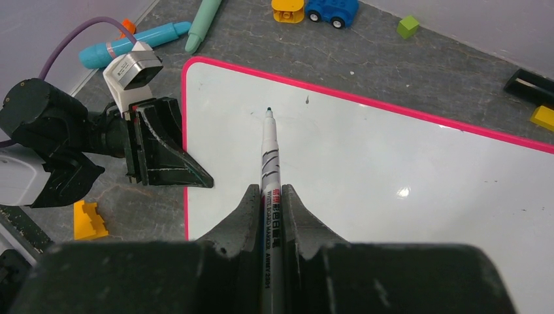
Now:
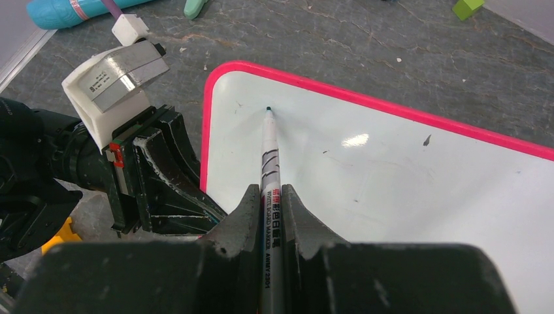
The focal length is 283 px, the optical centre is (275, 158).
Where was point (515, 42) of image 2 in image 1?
[452, 52]
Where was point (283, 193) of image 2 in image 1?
on the gripper
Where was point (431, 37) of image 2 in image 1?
[379, 53]
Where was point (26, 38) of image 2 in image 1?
[77, 77]
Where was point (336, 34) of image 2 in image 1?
[301, 57]
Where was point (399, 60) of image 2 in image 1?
[352, 73]
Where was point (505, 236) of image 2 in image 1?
[368, 175]
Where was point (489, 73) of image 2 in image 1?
[430, 78]
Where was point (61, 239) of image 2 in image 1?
[88, 216]
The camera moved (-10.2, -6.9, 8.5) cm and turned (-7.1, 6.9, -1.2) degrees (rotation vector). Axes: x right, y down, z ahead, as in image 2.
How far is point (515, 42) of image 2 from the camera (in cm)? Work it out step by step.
In image 1: (452, 52)
Lens distortion: small
Without the rotation = (452, 52) rotated by (7.1, -6.9, 1.2) degrees = (418, 22)
Shift in x = 418 - 515 = -97 px
Pixels from centre = 418 - 275 = 143 px
Depth = (focal length * move right - pixels from centre * move ahead) / shift = (283 * (-10.2) - 143 * 8.5) / (-97) = (-2886.6 - 1215.5) / (-97) = -4102.1 / (-97) = 42.3 cm
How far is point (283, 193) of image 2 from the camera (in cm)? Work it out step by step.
In image 1: it moves with the camera, so can't triangulate
Depth by eye: about 13.2 cm
